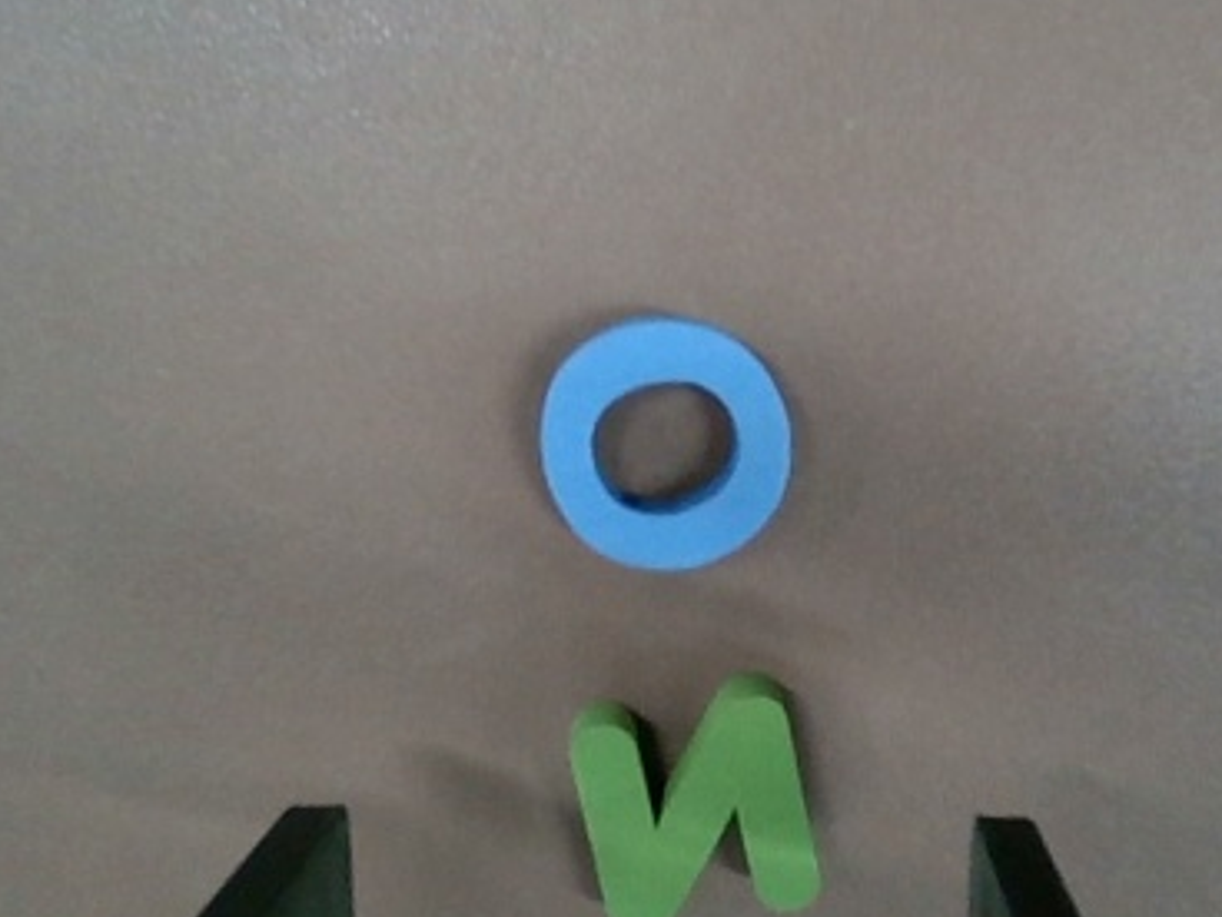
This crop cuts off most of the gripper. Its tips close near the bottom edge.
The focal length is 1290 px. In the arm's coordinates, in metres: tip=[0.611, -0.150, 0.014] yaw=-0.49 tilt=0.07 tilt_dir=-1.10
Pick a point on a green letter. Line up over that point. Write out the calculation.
Green letter: pixel (735, 775)
Spot straight below the gripper: (660, 854)
Offset right in the image ≈ 0.010 m
Offset up in the image ≈ 0.011 m
Image right, in the arm's axes = (cos(yaw), sin(yaw)) = (cos(-0.49), sin(-0.49)) = (0.882, -0.471)
Image up, in the arm's axes = (-sin(yaw), cos(yaw)) = (0.471, 0.882)
Move = offset right × image right + offset up × image up = 0.010 × (0.882, -0.471) + 0.011 × (0.471, 0.882) = (0.014, 0.005) m
Target = tip + move = (0.611, -0.150) + (0.014, 0.005) = (0.625, -0.145) m
Length of the move = √(0.014² + 0.005²) = 0.015 m
Already lined up (within 0.02 m)? 0.015 < 0.02, so yes
